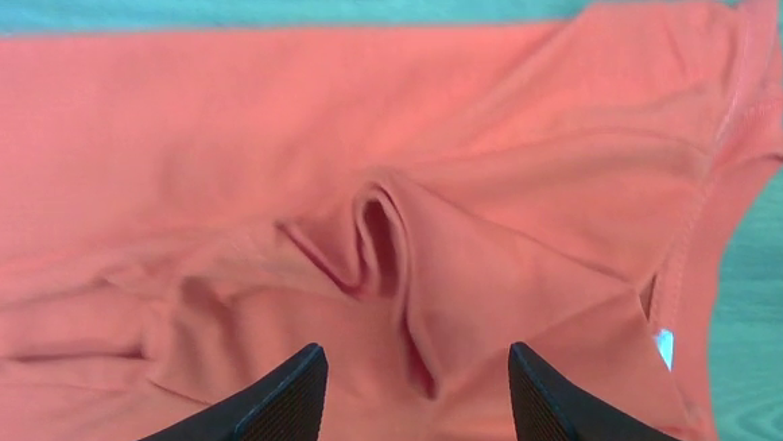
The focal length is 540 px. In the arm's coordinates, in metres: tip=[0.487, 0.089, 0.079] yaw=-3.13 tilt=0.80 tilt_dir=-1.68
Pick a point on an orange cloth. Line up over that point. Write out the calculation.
Orange cloth: pixel (414, 201)
Going straight down, the gripper lands at: (404, 328)
Error right in the picture ≈ 0.005 m
Error up in the picture ≈ 0.046 m
Picture right, in the arm's axes = (cos(yaw), sin(yaw)) = (cos(-3.13), sin(-3.13)) = (-1.000, -0.012)
Picture up, in the arm's axes = (-sin(yaw), cos(yaw)) = (0.012, -1.000)
Move = error right · picture right + error up · picture up = 0.005 · (-1.000, -0.012) + 0.046 · (0.012, -1.000) = (-0.004, -0.046) m
Goal = tip + move = (0.487, 0.089) + (-0.004, -0.046) = (0.483, 0.043) m
Distance to move = √((-0.004)² + (-0.046)²) = 0.046 m
Already lined up (within 0.02 m)? 0.046 ≥ 0.02, so no
